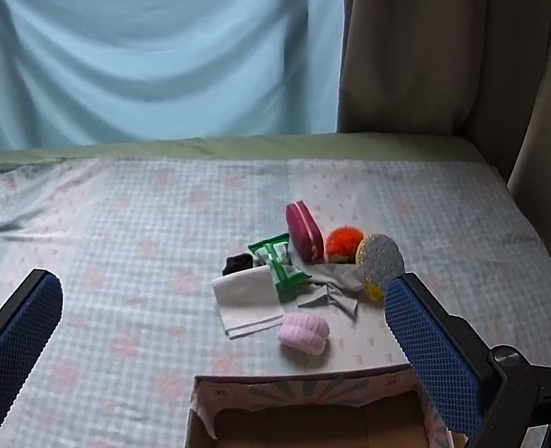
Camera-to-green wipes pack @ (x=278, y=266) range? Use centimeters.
64.2 cm
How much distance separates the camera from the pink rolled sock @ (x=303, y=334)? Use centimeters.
54.8 cm
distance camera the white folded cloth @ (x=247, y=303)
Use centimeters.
62.9 cm
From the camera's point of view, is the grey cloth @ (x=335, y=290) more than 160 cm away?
nope
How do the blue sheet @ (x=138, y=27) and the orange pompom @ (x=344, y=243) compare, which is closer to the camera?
the orange pompom
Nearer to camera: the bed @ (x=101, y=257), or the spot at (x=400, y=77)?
the bed @ (x=101, y=257)
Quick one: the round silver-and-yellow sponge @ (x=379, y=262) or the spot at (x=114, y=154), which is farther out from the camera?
the spot at (x=114, y=154)
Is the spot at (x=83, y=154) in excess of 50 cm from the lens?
yep
